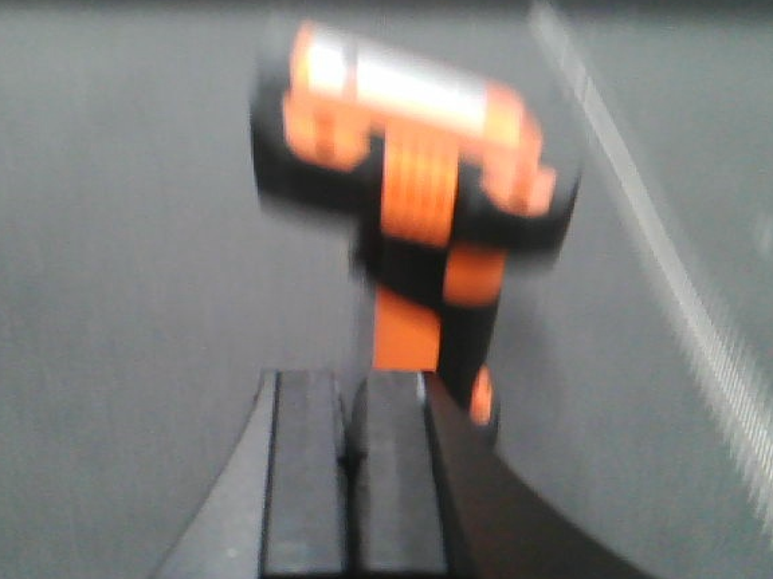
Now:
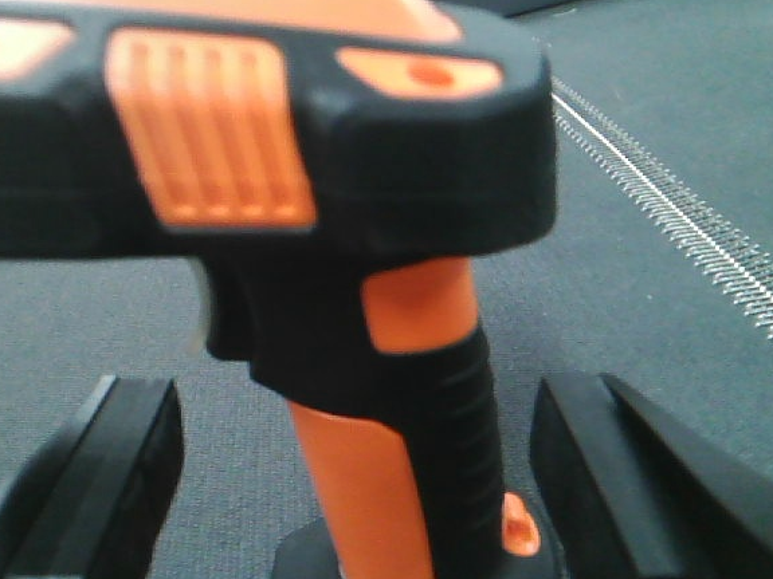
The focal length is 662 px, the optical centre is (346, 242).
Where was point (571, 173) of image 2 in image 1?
[577, 179]
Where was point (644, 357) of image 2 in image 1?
[580, 332]
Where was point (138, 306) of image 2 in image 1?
[224, 189]
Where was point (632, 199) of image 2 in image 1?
[615, 215]
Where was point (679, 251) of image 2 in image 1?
[632, 266]
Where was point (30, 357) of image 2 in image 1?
[139, 206]
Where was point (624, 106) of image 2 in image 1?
[639, 132]
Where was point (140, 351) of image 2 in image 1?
[225, 227]
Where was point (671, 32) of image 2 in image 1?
[703, 72]
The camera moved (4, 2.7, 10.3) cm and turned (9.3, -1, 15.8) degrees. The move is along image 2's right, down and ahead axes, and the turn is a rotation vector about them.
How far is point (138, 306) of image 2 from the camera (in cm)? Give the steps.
In image 1: (224, 189)
Lens distortion: small
Corrected for the turn = (224, 189) rotated by (-9.3, 1, -15.8) degrees = (240, 329)
Parallax in x = 240 - 138 = 102 px
Pixels from centre = 240 - 346 = -106 px
Depth = (focal length * move right - pixels from centre * move ahead) / parallax = (662 * 4 - (-106) * 10.3) / 102 = (2648 - (-1091.8)) / 102 = 3739.8 / 102 = 36.7 cm
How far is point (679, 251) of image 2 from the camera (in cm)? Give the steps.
In image 1: (632, 266)
Lens distortion: small
Corrected for the turn = (632, 266) rotated by (-9.3, 1, -15.8) degrees = (659, 292)
Parallax in y = 292 - 251 = 41 px
Pixels from centre = 292 - 242 = 50 px
Depth = (focal length * move down - pixels from centre * move ahead) / parallax = (662 * 2.7 - 50 * 10.3) / 41 = (1787.4 - 515) / 41 = 1272.4 / 41 = 31.0 cm
